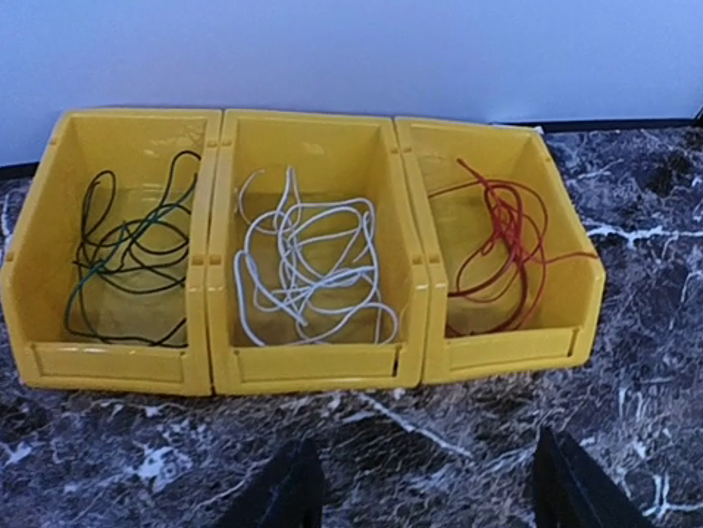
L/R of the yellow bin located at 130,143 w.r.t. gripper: left
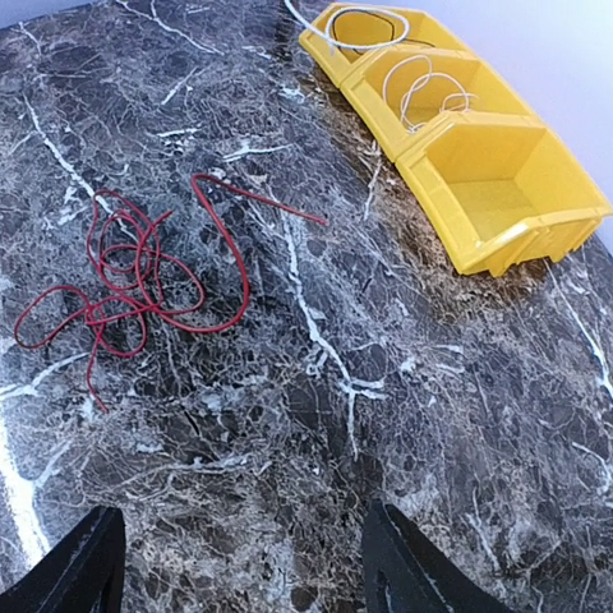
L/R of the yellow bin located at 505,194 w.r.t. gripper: right
